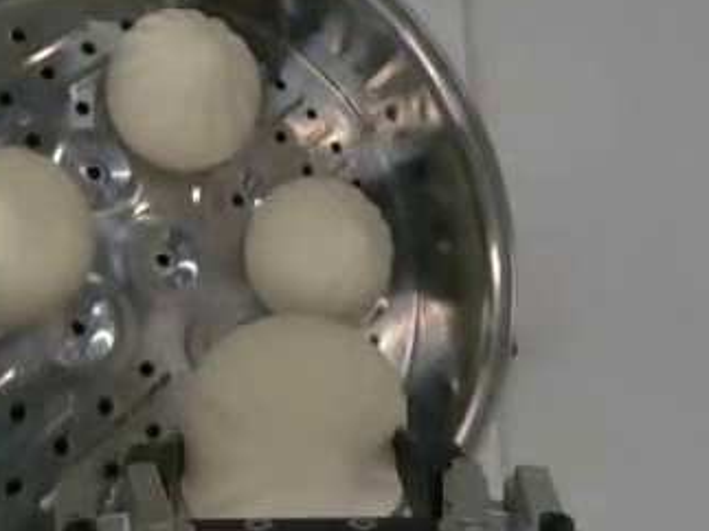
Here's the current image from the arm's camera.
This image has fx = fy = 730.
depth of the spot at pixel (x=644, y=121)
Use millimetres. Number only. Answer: 642
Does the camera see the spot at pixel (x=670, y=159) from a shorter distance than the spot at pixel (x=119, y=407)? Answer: no
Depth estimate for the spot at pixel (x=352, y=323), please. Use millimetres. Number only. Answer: 338
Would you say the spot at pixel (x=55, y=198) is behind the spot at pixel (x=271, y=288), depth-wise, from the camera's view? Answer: no
